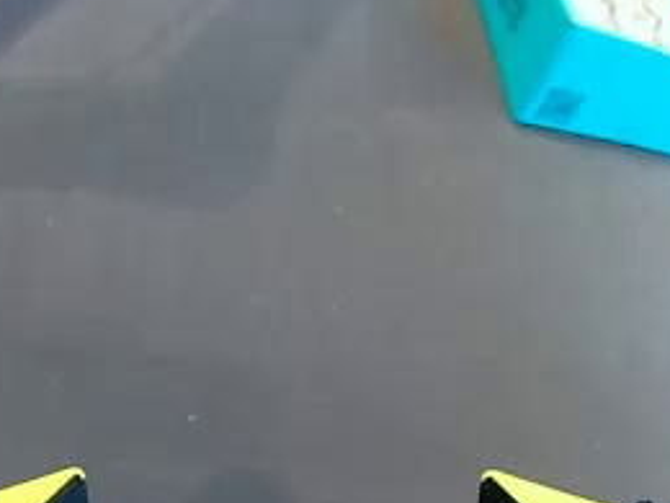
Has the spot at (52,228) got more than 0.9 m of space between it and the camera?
No
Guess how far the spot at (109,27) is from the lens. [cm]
51.5 cm
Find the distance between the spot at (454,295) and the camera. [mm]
426 mm
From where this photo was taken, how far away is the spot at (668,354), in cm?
43.3 cm
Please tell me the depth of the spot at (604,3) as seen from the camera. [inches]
23.4 in
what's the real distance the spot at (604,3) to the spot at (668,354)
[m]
0.447 m
